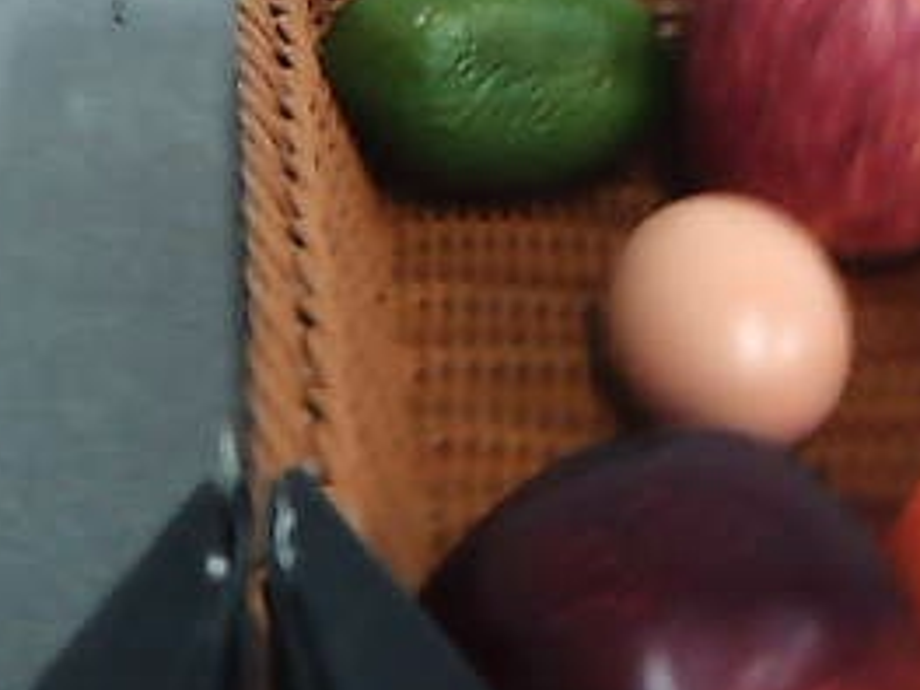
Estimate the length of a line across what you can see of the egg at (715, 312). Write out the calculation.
Actual size ≈ 4.7 cm
Edges: (602, 290), (856, 340)
Size in pixels = sqrt((856 - 602)^2 + (340 - 290)^2) = 259 px
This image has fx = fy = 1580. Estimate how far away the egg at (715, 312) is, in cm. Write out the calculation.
Distance = focal length * actual size / size in pixels = 1580 * 4.7 / 259 = 28.7 cm
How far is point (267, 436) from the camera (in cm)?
22.1
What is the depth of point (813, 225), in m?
0.345
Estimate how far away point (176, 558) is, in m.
0.110
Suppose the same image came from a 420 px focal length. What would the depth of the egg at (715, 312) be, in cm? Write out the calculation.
Distance = focal length * actual size / size in pixels = 420 * 4.7 / 259 = 7.6 cm
